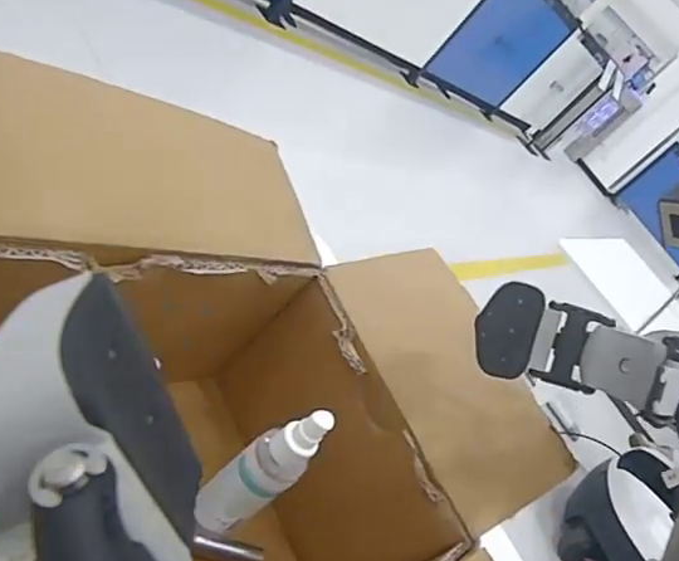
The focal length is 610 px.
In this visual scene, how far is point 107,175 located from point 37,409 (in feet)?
1.030

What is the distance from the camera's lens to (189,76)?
226.0cm

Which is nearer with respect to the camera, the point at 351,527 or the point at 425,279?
the point at 351,527

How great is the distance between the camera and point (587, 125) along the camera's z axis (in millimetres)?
5696

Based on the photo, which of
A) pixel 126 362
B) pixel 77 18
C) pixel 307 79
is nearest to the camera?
pixel 126 362

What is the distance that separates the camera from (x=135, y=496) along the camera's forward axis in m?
0.084

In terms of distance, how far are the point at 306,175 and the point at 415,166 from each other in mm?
1077

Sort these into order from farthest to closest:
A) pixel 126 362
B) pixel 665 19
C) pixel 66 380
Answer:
1. pixel 665 19
2. pixel 126 362
3. pixel 66 380

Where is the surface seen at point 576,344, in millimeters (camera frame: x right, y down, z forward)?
(142, 38, 346)

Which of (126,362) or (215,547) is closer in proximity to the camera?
(126,362)

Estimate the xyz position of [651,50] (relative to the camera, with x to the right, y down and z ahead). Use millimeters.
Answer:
(3234, -2403, 5888)

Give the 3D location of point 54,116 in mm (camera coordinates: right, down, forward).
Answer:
(-163, -94, 365)

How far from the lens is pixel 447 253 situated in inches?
110.81

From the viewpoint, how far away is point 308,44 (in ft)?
11.000

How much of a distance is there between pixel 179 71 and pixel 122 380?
233.0cm

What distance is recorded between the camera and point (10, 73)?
0.357m

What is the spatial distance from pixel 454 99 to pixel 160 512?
16.547ft

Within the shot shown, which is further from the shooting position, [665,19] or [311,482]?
[665,19]

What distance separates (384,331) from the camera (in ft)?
1.533

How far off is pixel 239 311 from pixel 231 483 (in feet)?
0.414

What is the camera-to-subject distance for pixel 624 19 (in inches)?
237.48

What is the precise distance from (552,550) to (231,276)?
5.658 ft

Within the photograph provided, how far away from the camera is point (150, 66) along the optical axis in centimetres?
212.6
